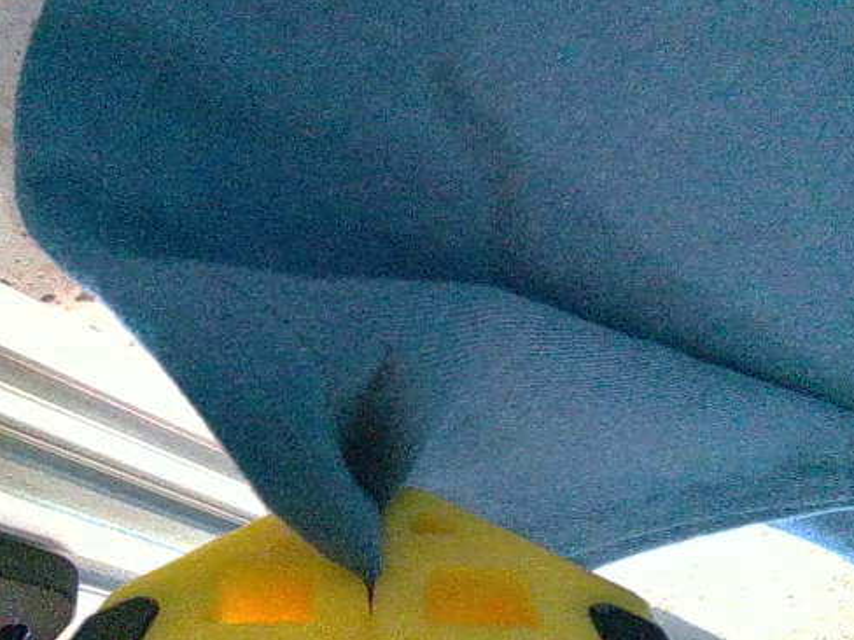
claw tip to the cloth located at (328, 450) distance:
0.6 inches
